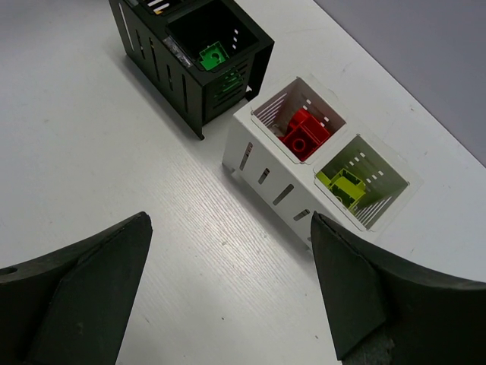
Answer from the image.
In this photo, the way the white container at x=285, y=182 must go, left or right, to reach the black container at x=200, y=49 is left.
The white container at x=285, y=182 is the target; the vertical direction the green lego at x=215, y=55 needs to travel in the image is down.
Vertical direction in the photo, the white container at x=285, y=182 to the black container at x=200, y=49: up.
